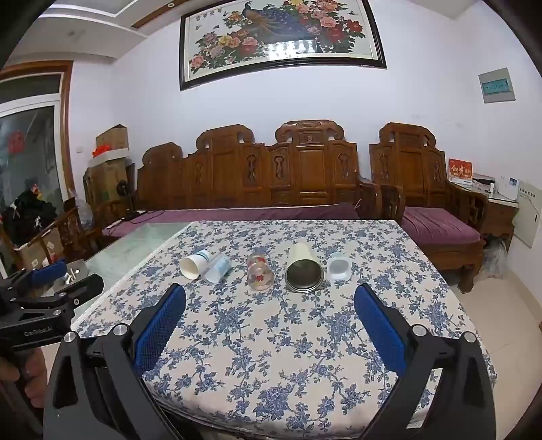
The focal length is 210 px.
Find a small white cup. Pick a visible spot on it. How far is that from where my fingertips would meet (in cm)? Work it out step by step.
Where the fingertips would meet: at (271, 285), depth ≈ 12.9 cm
Small white cup: at (192, 265), depth ≈ 55.3 cm
Ahead = object depth - fingertip depth = 55.3 - 12.9 = 42.4 cm
Right of the fingertips ≈ -21.8 cm
Down from the fingertips ≈ 6.8 cm
Total distance = sqrt(ahead^2 + right^2 + down^2) = sqrt(42.4^2 + (-21.8)^2 + 6.8^2) = 48.2 cm
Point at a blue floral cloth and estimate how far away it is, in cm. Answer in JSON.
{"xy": [275, 363], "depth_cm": 30.4}
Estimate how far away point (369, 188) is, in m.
1.022
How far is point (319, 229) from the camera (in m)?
0.817
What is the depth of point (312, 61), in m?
1.236
